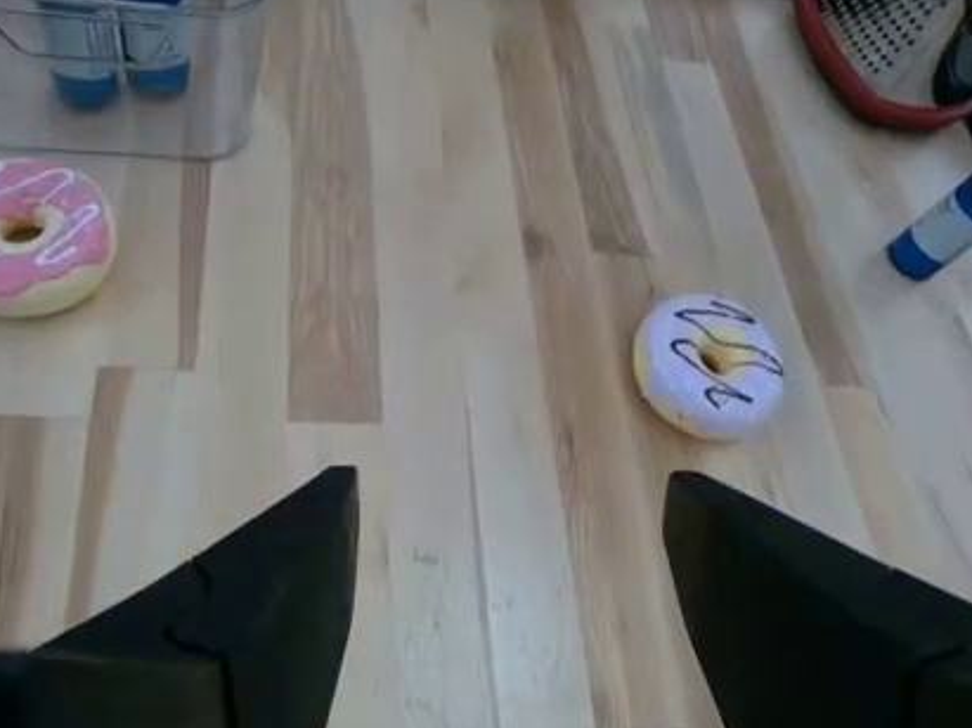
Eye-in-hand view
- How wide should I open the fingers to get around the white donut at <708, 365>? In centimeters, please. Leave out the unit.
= 8.1
